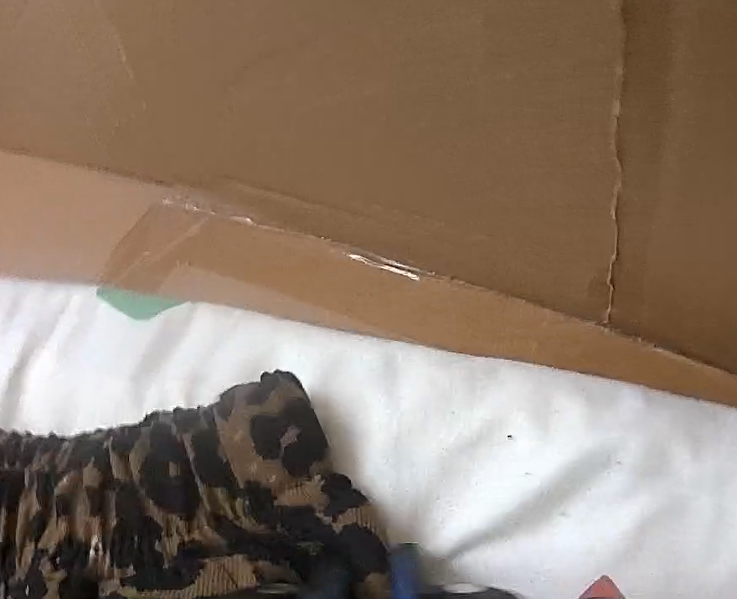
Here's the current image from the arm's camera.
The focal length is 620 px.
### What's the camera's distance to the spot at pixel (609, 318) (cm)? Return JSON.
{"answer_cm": 18.9}

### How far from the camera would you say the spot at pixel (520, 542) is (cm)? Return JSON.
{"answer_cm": 15.1}

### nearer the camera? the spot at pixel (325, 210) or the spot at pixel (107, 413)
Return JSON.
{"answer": "spot at pixel (107, 413)"}

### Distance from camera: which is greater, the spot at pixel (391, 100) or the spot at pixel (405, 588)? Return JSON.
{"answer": "spot at pixel (391, 100)"}

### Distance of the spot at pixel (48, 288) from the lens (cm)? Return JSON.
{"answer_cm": 24.8}

